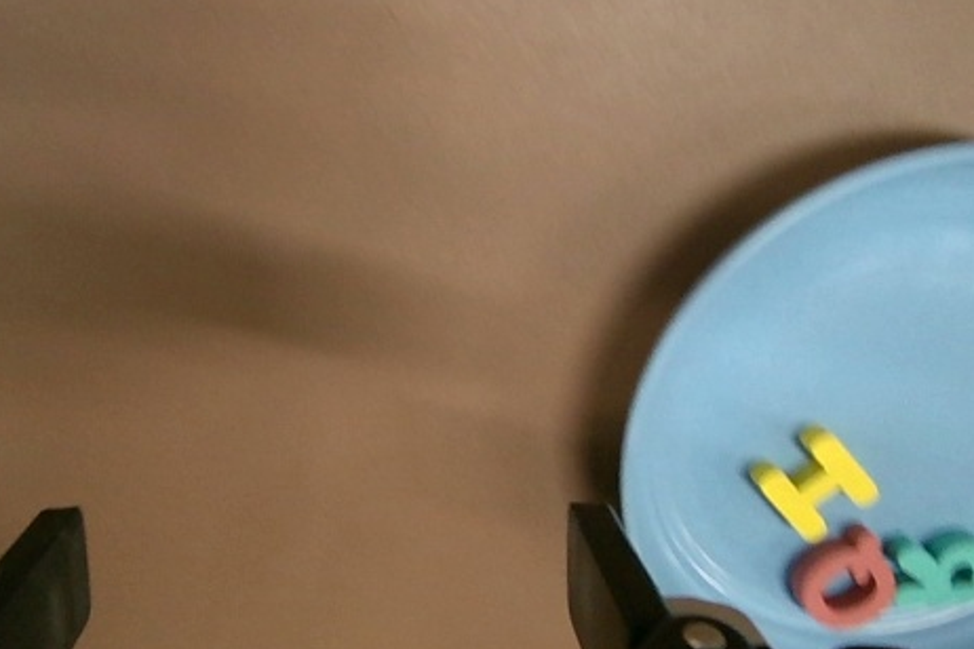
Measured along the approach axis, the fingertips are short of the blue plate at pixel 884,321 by 0.097 meters.
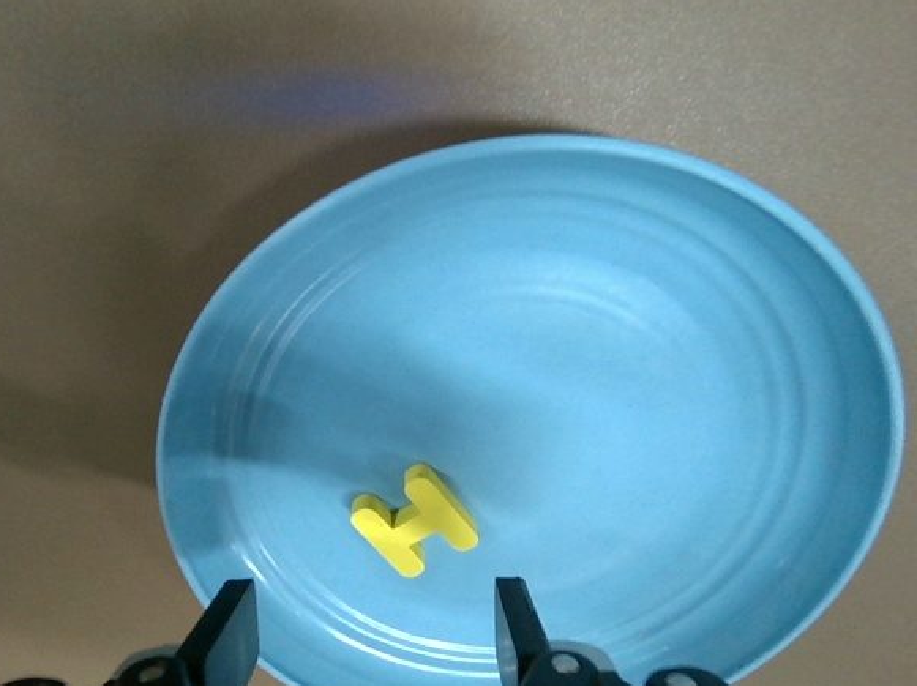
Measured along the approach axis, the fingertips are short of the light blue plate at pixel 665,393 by 0.014 meters.
